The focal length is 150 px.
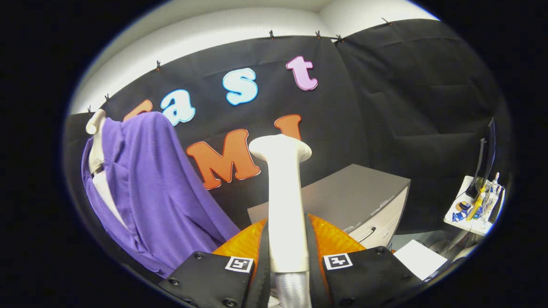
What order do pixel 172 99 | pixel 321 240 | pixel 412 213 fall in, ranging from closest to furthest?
1. pixel 321 240
2. pixel 172 99
3. pixel 412 213

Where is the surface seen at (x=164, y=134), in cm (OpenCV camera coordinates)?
(-19.7, -3.9, 22.3)

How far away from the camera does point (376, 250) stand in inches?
2.17

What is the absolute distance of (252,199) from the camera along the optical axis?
96.1 cm

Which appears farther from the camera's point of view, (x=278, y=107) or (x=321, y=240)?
(x=278, y=107)

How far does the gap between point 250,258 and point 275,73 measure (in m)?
1.06

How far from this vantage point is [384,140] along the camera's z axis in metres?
0.95

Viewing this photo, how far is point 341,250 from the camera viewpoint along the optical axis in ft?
0.23

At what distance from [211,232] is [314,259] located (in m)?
0.26

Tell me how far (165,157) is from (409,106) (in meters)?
1.27

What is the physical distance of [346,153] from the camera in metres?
1.08

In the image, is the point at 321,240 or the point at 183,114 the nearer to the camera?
the point at 321,240

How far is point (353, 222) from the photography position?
1.119ft

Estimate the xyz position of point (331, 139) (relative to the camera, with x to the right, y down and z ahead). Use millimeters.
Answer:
(402, -118, 1036)

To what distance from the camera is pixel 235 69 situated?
0.82m

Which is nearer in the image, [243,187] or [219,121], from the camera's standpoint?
[219,121]

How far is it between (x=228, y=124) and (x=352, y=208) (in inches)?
30.71

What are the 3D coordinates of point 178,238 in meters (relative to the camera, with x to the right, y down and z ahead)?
(-0.188, 0.182, 0.208)

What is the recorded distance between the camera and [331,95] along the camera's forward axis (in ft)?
3.25

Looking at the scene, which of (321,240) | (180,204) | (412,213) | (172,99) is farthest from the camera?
(412,213)

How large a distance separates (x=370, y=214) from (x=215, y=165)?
81.5 centimetres

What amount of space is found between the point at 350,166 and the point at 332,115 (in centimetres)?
49.4

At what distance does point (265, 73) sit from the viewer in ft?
2.86
